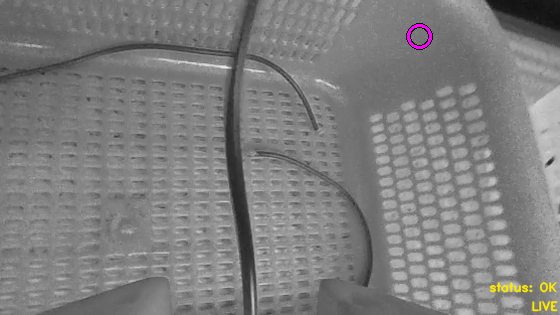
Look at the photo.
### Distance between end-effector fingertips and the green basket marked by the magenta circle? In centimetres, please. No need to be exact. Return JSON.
{"estimate_cm": 19}

